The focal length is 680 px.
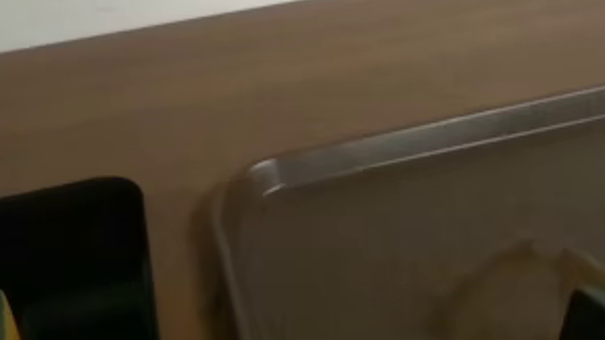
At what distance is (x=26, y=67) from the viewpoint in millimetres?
557

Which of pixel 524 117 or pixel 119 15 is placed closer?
pixel 524 117

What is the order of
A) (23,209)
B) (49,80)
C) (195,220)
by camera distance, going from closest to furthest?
(23,209) → (195,220) → (49,80)

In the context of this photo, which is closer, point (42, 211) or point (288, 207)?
point (42, 211)

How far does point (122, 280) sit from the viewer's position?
1.132 feet

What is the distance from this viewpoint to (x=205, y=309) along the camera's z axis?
1.083 ft

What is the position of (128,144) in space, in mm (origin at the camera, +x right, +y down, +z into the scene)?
(-118, -17, 449)

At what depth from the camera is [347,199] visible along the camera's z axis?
1.267 feet

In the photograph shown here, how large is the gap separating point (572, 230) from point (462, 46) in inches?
8.23

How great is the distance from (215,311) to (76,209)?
89mm

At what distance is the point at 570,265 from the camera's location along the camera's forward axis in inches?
13.26

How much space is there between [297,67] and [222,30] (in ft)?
0.346

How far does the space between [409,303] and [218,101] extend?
0.224m

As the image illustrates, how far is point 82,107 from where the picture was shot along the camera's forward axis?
49.6 cm

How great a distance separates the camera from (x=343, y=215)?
37.5cm

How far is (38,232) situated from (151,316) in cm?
8.1

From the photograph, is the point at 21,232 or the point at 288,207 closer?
the point at 21,232

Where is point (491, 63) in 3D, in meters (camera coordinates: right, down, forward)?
(0.135, -0.078, 0.500)

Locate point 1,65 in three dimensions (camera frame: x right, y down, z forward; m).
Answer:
(-0.265, -0.091, 0.565)

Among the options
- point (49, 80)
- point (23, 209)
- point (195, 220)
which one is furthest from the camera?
point (49, 80)

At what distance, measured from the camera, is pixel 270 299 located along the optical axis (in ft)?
1.082

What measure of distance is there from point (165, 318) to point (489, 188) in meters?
0.186

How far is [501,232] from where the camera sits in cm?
35.7
